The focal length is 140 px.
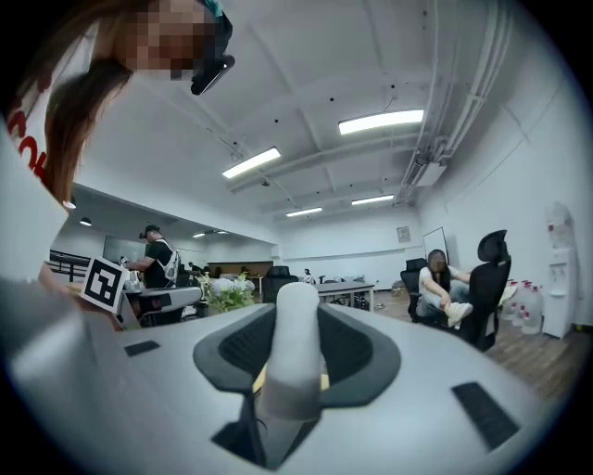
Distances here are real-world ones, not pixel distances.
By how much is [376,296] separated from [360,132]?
4.33 m

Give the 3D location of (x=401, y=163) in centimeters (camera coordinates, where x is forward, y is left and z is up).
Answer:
(280.1, -263.6, 182.7)

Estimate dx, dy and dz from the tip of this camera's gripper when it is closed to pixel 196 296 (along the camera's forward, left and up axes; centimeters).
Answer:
(9.5, 16.6, -5.1)

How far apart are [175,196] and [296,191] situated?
327.2 centimetres

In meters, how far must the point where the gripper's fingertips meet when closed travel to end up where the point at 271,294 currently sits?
1.80

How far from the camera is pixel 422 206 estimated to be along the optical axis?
3.53 meters

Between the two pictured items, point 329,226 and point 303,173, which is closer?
point 303,173

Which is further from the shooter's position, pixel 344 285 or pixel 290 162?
pixel 290 162

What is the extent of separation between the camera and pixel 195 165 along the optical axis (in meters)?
2.80

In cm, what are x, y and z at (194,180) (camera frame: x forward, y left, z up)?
(283.9, 250.9, 136.7)

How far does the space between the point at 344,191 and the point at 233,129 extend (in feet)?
10.76

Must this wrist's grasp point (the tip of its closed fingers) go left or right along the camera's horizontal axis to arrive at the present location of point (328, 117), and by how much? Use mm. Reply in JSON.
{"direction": "right", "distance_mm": 577}

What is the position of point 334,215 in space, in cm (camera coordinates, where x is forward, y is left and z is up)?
(519.4, -141.8, 78.7)

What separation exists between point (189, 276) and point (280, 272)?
219.6cm

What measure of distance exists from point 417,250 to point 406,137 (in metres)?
3.59

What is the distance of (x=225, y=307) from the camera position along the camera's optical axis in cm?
41.4

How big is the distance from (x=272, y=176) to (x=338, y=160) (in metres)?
1.61

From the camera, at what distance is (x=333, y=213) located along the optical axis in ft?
17.06

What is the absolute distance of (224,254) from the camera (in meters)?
6.67

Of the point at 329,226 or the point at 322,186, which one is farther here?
the point at 329,226

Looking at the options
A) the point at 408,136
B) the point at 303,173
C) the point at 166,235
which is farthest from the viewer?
the point at 166,235

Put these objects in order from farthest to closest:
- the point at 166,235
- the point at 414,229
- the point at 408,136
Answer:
the point at 166,235 → the point at 414,229 → the point at 408,136

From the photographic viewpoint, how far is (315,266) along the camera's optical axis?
5309mm

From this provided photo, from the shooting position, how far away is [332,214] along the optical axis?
5235mm

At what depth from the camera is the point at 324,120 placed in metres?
2.10

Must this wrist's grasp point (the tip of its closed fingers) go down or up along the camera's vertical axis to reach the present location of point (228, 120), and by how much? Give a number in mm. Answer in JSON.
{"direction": "up", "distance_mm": 2138}

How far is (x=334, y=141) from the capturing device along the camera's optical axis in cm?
255.6
